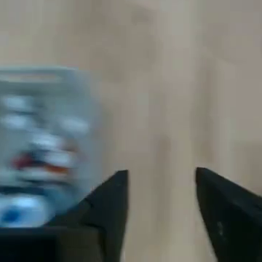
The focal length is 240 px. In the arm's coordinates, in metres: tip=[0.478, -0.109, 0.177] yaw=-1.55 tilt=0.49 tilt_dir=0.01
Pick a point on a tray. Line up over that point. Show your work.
Tray: pixel (14, 146)
Where the gripper would land: (147, 170)
Gap right in the picture ~ -0.163 m
Gap up in the picture ~ 0.029 m
Picture right, in the arm's axes = (cos(yaw), sin(yaw)) = (cos(-1.55), sin(-1.55)) = (0.021, -1.000)
Picture up, in the arm's axes = (-sin(yaw), cos(yaw)) = (1.000, 0.021)
Move = gap right * picture right + gap up * picture up = -0.163 * (0.021, -1.000) + 0.029 * (1.000, 0.021) = (0.026, 0.164) m
New position = tip + move = (0.478, -0.109) + (0.026, 0.164) = (0.504, 0.055) m
Distance to move = sqrt(0.026**2 + 0.164**2) = 0.166 m
Lined up before moving (within 0.02 m)? 0.166 >= 0.02, so no
